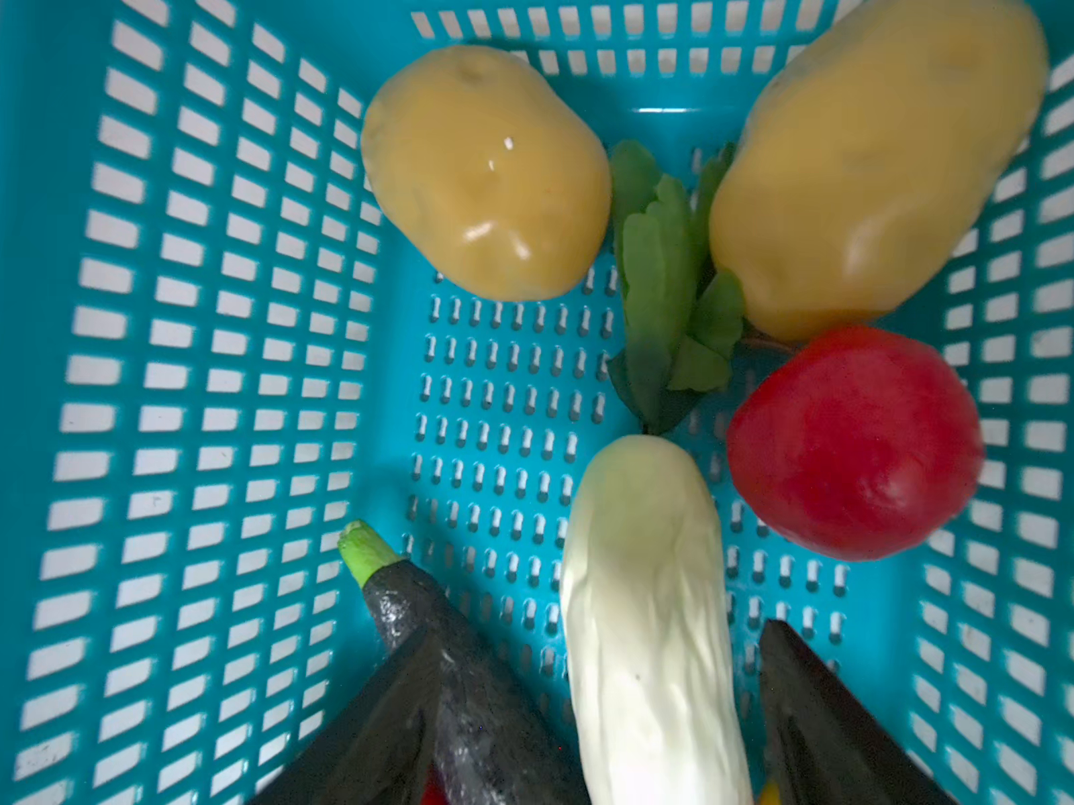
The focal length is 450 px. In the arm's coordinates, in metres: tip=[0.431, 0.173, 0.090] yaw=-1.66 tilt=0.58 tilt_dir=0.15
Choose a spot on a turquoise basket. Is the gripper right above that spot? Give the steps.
Turquoise basket: pixel (183, 349)
Going straight down, the gripper lands at: (608, 608)
Offset right in the image ≈ -0.114 m
Offset up in the image ≈ 0.064 m
Image right, in the arm's axes = (cos(yaw), sin(yaw)) = (cos(-1.66), sin(-1.66)) = (-0.089, -0.996)
Image up, in the arm's axes = (-sin(yaw), cos(yaw)) = (0.996, -0.089)
Move = offset right × image right + offset up × image up = -0.114 × (-0.089, -0.996) + 0.064 × (0.996, -0.089) = (0.074, 0.108) m
Goal = tip + move = (0.431, 0.173) + (0.074, 0.108) = (0.505, 0.281) m
Length of the move = √(0.074² + 0.108²) = 0.131 m
Lined up (within 0.02 m)? 0.131 ≥ 0.02, so no
